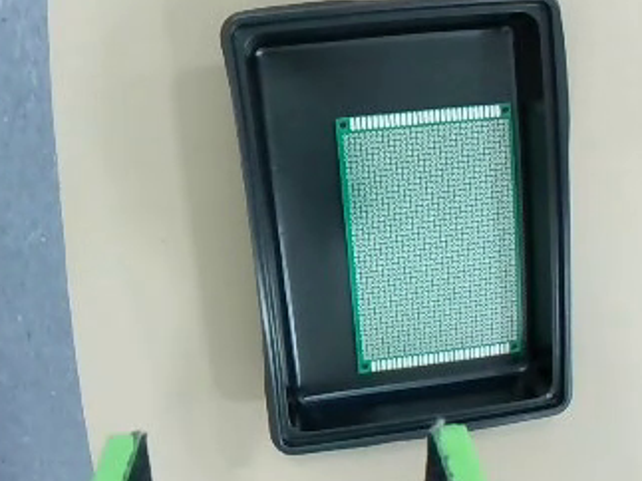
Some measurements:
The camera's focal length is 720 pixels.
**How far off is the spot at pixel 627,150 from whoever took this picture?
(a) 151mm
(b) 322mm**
(b) 322mm

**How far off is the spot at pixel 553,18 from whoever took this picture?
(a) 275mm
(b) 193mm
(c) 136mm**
(a) 275mm

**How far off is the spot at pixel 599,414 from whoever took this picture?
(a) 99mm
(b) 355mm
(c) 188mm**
(b) 355mm

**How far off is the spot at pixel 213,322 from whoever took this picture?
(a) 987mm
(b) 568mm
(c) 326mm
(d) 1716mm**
(c) 326mm

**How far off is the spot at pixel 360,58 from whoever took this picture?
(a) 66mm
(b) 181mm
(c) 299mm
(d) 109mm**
(c) 299mm

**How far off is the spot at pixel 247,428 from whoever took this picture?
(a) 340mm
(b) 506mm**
(a) 340mm

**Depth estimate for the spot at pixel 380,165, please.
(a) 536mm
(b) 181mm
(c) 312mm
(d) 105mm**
(c) 312mm

